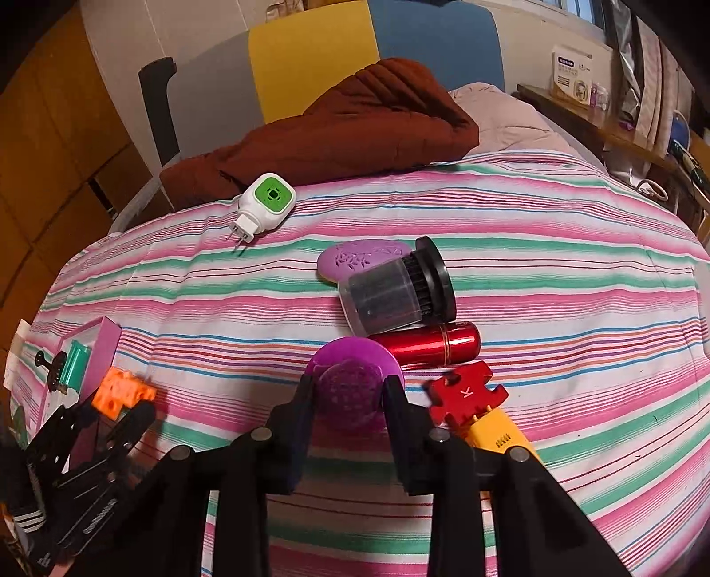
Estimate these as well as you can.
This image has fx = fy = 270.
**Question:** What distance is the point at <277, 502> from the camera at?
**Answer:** 5 in

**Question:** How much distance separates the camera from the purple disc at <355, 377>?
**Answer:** 4 in

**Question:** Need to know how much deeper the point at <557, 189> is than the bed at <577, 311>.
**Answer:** 3 in

